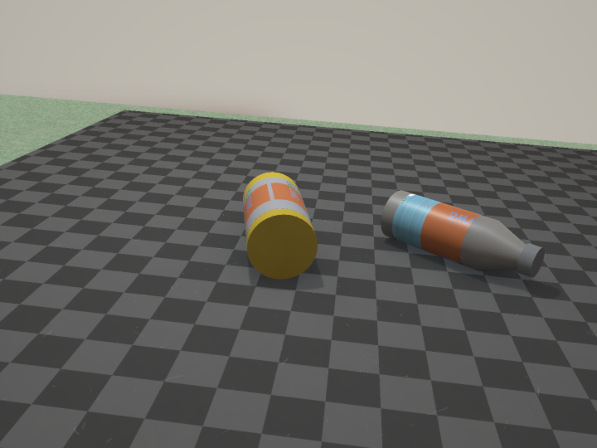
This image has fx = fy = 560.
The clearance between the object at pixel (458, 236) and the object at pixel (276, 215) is 84 mm.
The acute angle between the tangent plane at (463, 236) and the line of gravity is 26°.
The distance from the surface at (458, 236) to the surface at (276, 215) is 185 mm.
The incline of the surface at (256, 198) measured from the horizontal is 41°.
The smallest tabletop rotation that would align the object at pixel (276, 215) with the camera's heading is 8°.
